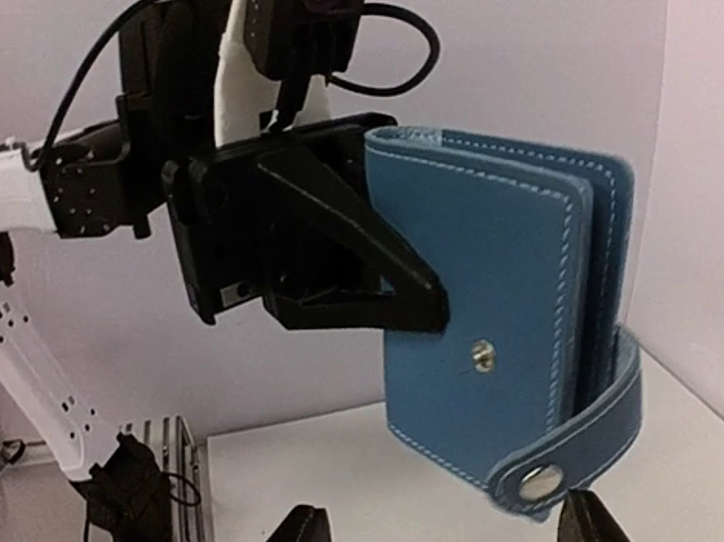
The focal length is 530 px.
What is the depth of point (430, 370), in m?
0.15
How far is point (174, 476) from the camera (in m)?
0.58
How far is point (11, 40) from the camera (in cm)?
40.1
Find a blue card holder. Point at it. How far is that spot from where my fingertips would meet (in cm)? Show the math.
Where the fingertips would meet: at (430, 529), depth ~ 9.3 cm
Blue card holder: at (518, 398), depth ~ 12.9 cm
Ahead = object depth - fingertip depth = 12.9 - 9.3 = 3.6 cm
Right of the fingertips ~ 2.2 cm
Down from the fingertips ~ -1.7 cm
Straight-line distance = sqrt(ahead**2 + right**2 + down**2) = sqrt(3.6**2 + 2.2**2 + (-1.7)**2) = 4.5 cm
